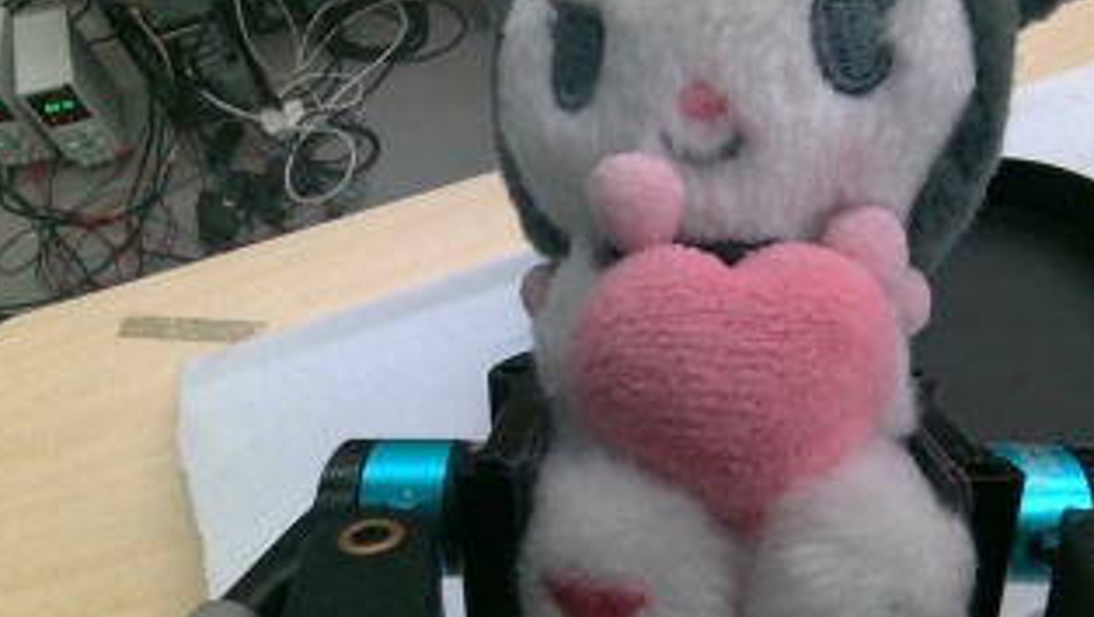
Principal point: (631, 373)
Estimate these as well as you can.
<question>Give three numbers, x, y, z, in inches: the position of the pink heart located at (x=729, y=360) relative to the camera, with axes x right, y up, z forward.</question>
<answer>0.3, 0.0, 2.0</answer>
<question>With axes x right, y up, z forward, give the vector in inches that goes from the camera to the plush toy.</question>
<answer>0.4, 0.8, 2.3</answer>
